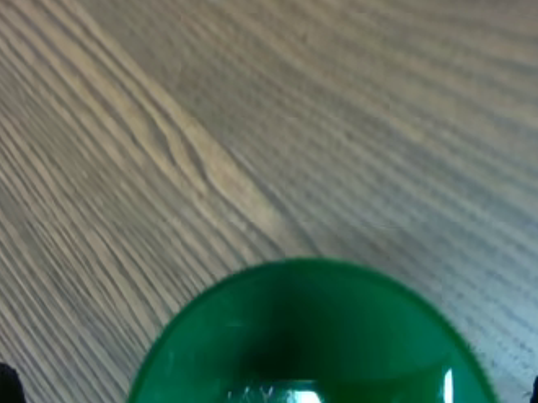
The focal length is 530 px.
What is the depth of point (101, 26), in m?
0.22
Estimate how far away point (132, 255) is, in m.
0.19
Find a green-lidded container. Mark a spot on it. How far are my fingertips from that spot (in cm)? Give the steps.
Where the fingertips would meet: pixel (279, 394), depth ≈ 9.5 cm
Green-lidded container: pixel (312, 390), depth ≈ 8.8 cm
Forward = object depth - fingertip depth = 8.8 - 9.5 = -0.7 cm
Right of the fingertips ≈ 0.5 cm
Down from the fingertips ≈ -0.3 cm
Distance = √(forward² + right² + down²) = √((-0.7)² + 0.5² + (-0.3)²) = 0.9 cm
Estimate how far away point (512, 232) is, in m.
0.17
